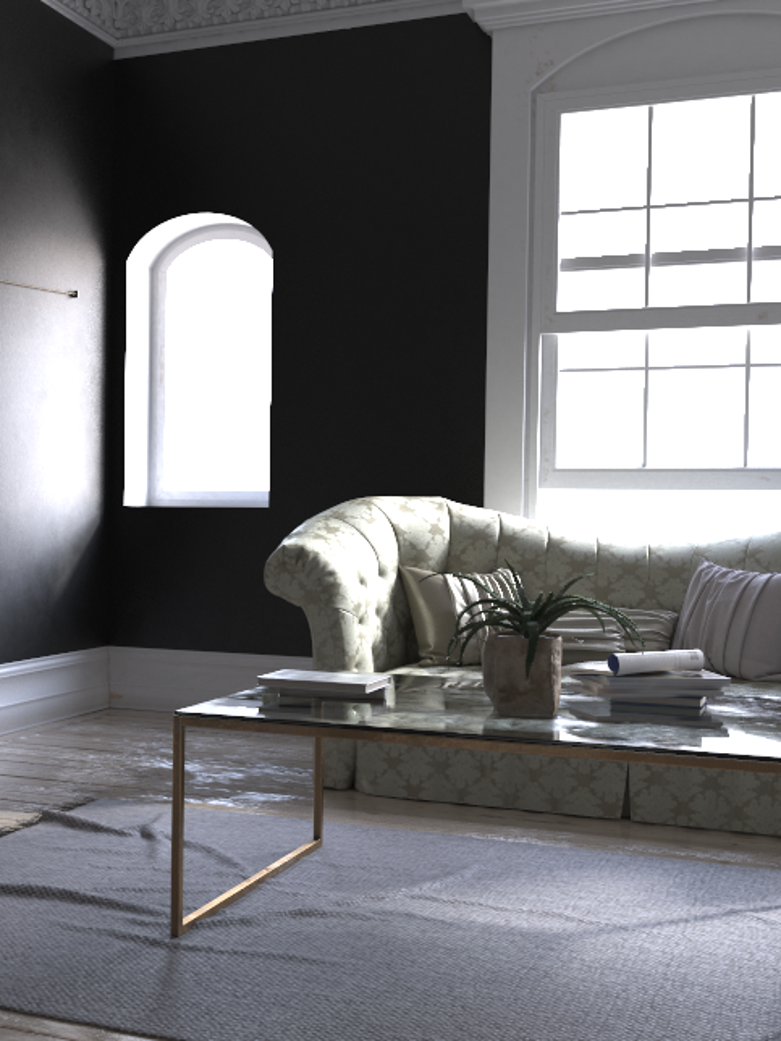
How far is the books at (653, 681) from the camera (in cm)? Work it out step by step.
Opposite edges: (581, 681), (730, 678)
True size ≈ 39.5 cm
Size in the image = √((730 − 581)² + (681 − 678)²) = 149 px
Focal length ≈ 1430 px
Depth = focal length × true size ÷ size in the image = 1430 × 39.5 ÷ 149 = 379.1 cm
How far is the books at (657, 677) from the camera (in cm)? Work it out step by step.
Opposite edges: (600, 678), (729, 678)
True size ≈ 34.4 cm
Size in the image = 729 − 600 = 129 px
Depth = focal length × true size ÷ size in the image = 1430 × 34.4 ÷ 129 = 381.3 cm
